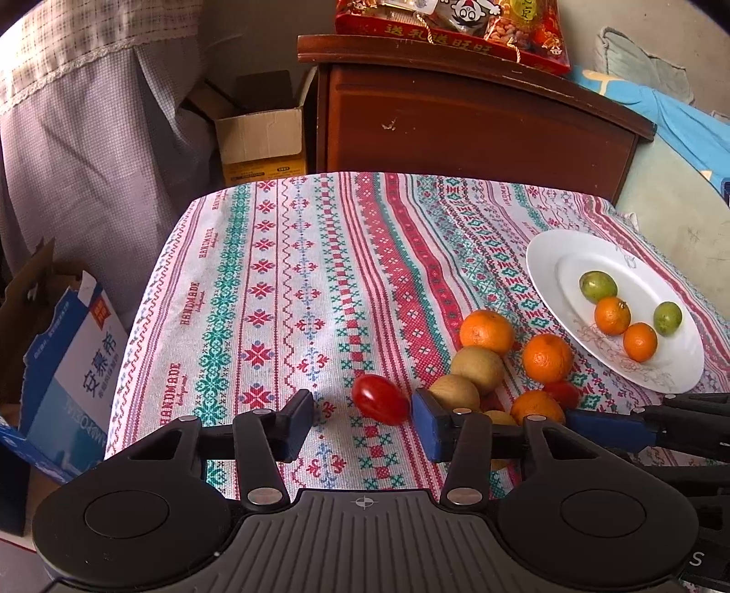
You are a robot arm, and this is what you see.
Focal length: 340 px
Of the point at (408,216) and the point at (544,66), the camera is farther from the point at (544,66).
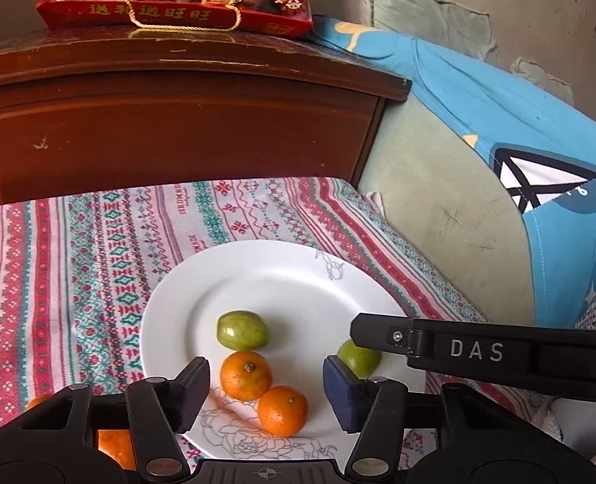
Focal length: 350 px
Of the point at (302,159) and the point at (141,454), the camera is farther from the point at (302,159).
